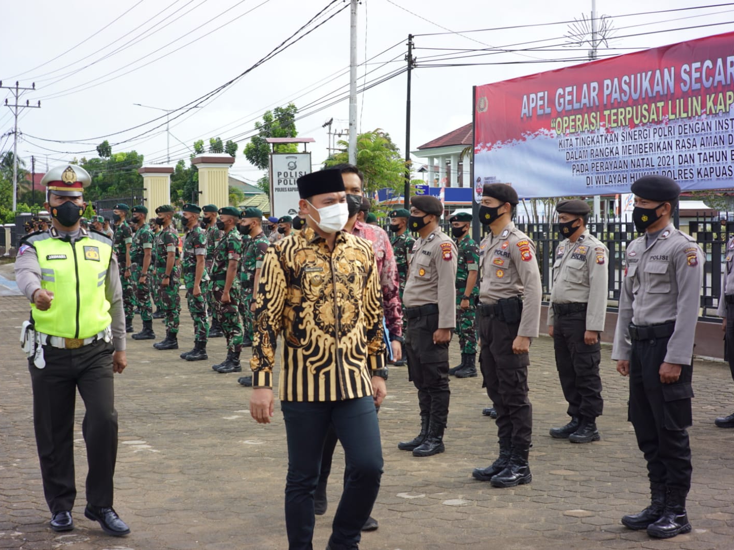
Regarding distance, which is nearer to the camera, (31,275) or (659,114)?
(31,275)

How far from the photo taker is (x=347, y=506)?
3.83 m

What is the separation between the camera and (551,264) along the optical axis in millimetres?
13565

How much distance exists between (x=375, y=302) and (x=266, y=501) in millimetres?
1916

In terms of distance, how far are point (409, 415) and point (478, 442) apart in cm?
121

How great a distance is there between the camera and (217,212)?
12953 millimetres

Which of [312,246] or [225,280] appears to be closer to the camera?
[312,246]

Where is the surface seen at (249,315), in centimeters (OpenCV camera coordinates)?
(-158, 54, 1098)

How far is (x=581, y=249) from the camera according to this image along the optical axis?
7.12 metres

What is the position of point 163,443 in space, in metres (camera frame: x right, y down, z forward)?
(-1.71, 1.42, 6.90)

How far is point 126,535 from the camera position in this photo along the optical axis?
467 centimetres

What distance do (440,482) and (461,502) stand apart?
447 mm

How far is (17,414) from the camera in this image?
26.5ft

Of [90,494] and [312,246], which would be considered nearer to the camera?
[312,246]

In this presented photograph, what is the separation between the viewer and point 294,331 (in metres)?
3.86

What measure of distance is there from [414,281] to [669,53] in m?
6.92

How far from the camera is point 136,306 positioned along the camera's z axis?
1767cm

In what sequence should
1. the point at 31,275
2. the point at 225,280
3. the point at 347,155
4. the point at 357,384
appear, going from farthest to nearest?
the point at 347,155 → the point at 225,280 → the point at 31,275 → the point at 357,384

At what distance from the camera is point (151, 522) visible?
4.93 meters

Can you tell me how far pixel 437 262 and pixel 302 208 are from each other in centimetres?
267

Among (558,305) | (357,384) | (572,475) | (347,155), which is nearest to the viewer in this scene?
(357,384)

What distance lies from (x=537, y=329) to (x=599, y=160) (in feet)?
25.7

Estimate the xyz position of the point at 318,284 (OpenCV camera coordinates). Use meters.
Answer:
(-0.23, 0.05, 3.85)
